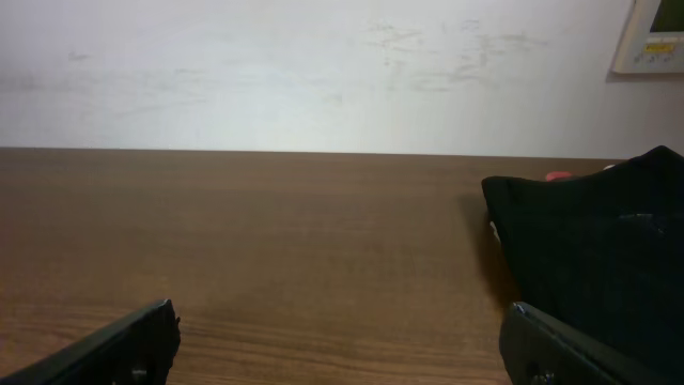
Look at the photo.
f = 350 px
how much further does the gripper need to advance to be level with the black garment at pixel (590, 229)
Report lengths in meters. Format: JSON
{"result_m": 0.248}
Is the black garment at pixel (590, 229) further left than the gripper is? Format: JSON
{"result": false}
